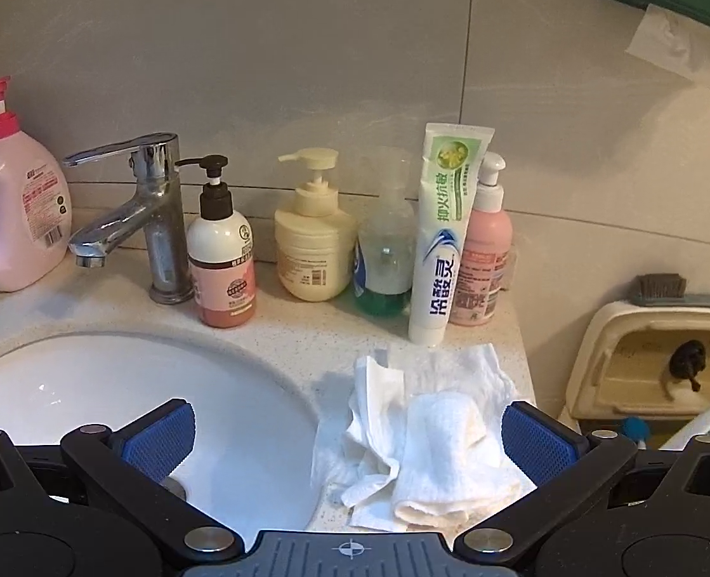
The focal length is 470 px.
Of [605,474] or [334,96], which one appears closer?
[605,474]

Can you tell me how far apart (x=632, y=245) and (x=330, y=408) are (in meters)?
0.373

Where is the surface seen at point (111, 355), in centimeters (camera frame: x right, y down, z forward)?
(-24.6, 6.8, 43.4)

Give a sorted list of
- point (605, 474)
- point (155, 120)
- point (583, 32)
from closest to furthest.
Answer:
point (605, 474)
point (583, 32)
point (155, 120)

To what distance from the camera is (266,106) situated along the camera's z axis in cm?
44.6

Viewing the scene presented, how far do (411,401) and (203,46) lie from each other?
38.6 cm

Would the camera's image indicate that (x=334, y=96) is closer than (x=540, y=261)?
Yes

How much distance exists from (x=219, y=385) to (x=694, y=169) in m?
0.542

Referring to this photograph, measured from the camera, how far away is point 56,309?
1.411 ft

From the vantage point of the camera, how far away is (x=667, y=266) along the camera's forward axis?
472 millimetres

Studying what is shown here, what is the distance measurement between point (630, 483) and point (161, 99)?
0.516 meters

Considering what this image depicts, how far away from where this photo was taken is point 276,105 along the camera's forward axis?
444 millimetres

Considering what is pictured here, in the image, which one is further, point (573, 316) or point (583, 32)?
point (573, 316)

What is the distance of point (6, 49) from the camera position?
16.67 inches

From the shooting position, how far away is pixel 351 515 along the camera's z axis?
272 millimetres

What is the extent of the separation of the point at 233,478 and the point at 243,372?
125 millimetres

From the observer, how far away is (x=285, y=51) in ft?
1.356

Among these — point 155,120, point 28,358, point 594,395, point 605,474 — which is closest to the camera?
point 605,474

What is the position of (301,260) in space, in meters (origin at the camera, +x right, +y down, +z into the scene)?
(-0.049, -0.025, 0.429)

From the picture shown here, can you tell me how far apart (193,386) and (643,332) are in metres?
0.514

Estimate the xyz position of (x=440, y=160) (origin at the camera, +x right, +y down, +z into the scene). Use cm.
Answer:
(6.2, -9.4, 33.7)

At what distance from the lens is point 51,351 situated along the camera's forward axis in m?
0.415

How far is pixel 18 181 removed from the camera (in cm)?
40.5
